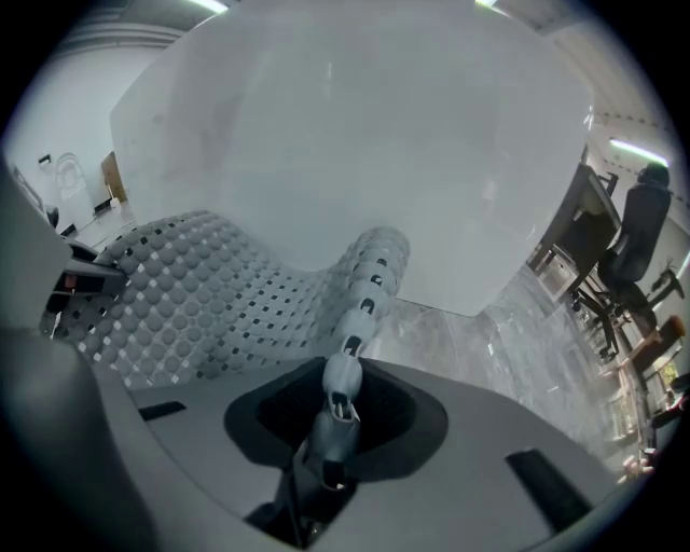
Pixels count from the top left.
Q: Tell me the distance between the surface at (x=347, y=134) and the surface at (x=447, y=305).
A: Somewhere around 38.6 cm.
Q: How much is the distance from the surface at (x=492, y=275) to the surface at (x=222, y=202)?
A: Estimated: 58.5 cm.
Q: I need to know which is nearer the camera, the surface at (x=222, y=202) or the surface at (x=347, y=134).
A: The surface at (x=347, y=134) is the nearer one.
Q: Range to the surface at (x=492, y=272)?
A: Its depth is about 26.1 cm.
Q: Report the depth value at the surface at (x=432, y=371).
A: About 23.9 cm from the camera.
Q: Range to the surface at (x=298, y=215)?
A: 27.3 cm or so.
